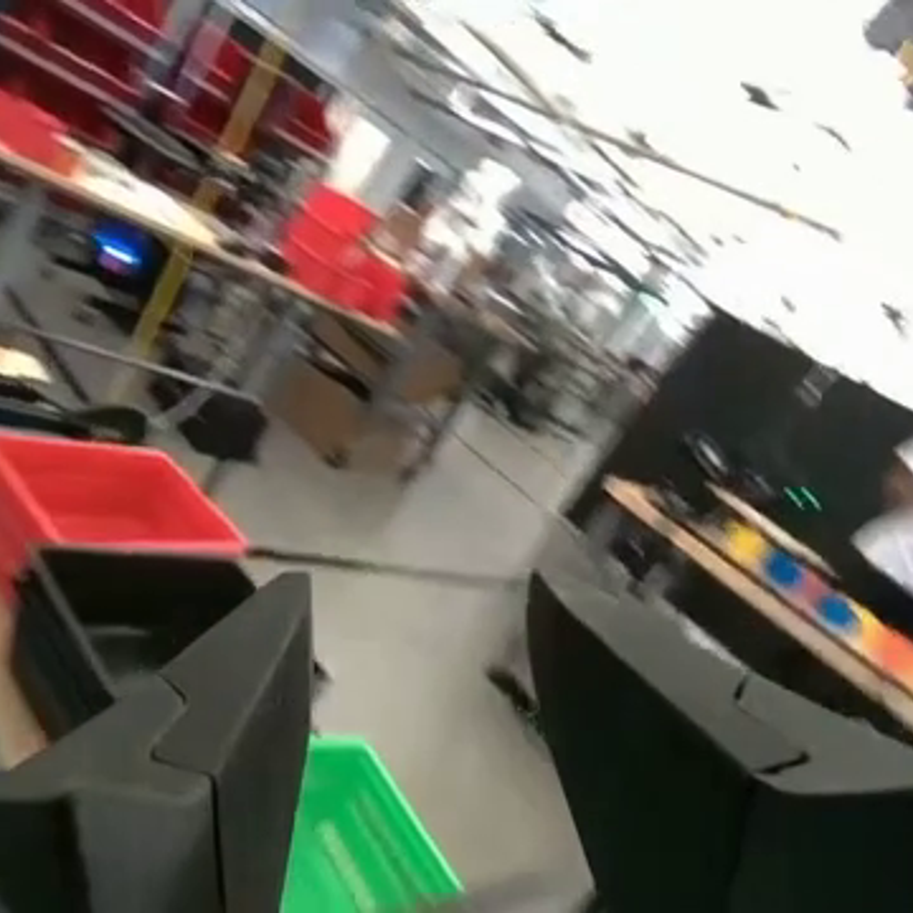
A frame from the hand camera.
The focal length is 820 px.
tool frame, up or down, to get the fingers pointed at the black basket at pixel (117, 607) down
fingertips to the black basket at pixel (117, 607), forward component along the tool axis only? 31 centimeters
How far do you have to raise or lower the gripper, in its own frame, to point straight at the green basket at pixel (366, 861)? down 28 centimeters
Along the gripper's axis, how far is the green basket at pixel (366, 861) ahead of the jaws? 22 centimeters
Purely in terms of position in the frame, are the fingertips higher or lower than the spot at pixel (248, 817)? higher
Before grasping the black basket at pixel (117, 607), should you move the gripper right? no
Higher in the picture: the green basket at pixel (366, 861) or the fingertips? the fingertips
